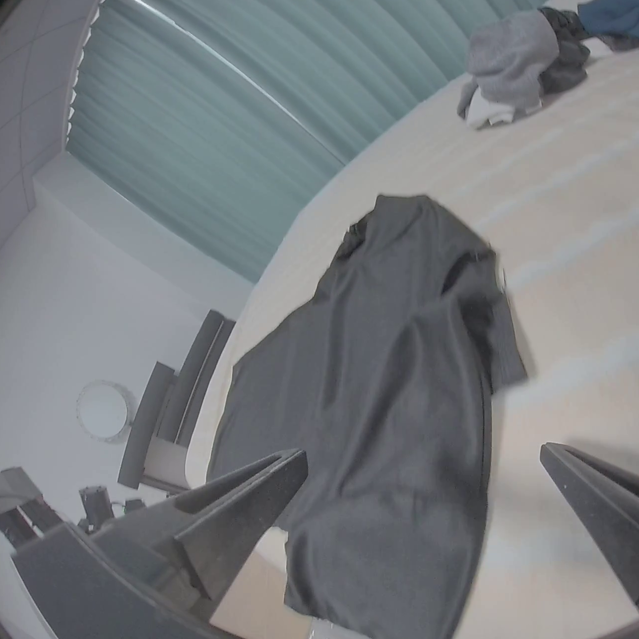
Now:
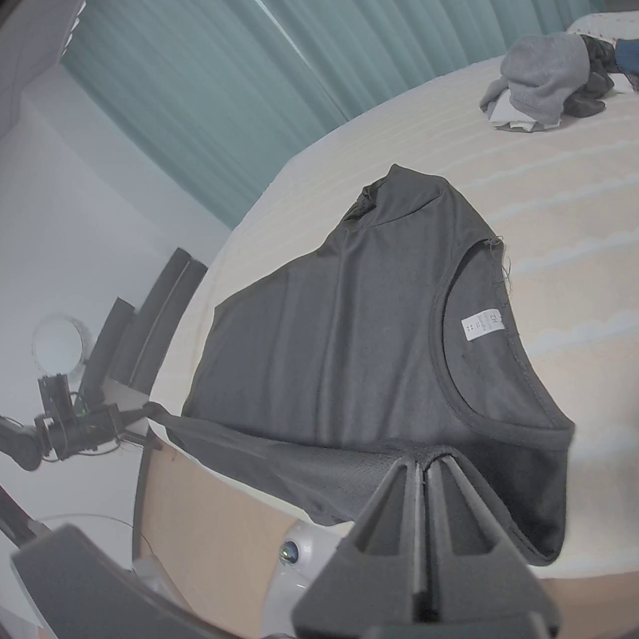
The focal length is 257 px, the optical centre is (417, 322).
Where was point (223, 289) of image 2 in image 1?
[241, 347]
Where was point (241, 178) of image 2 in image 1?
[260, 236]
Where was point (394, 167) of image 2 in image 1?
[379, 197]
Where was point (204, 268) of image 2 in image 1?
[233, 326]
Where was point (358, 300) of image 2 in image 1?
[346, 346]
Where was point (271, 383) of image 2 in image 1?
[272, 444]
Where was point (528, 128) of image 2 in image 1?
[509, 119]
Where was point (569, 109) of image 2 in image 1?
[548, 86]
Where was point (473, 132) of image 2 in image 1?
[454, 140]
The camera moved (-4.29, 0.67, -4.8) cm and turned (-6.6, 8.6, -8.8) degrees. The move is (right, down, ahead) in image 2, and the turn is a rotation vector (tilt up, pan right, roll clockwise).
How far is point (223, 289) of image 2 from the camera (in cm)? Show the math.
Same point in image 1: (241, 347)
Lens distortion: too large to triangulate
Estimated depth ≈ 60.0 cm
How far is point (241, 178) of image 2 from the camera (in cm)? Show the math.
Same point in image 1: (260, 236)
Lens distortion: too large to triangulate
Estimated depth ≈ 162.6 cm
